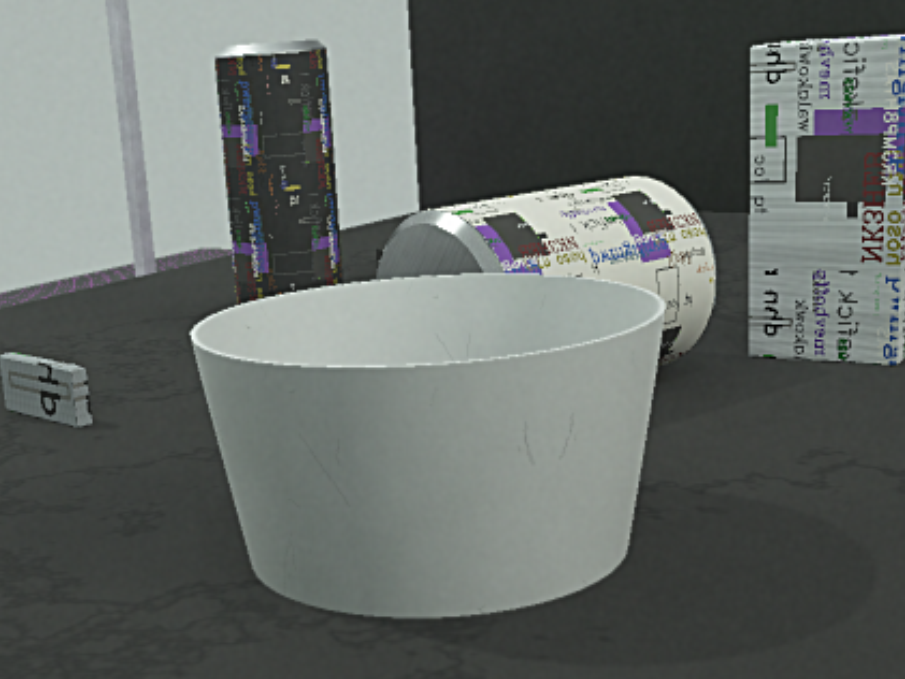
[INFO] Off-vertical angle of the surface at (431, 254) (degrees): 0
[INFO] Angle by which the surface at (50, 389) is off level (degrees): 90
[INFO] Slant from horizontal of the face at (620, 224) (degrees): 47
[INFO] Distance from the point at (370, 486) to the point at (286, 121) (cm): 37
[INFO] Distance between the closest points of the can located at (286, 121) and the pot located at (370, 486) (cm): 25
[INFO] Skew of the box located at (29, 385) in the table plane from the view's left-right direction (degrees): 42
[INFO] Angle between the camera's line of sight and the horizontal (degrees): 12
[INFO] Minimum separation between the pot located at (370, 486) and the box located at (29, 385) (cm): 14
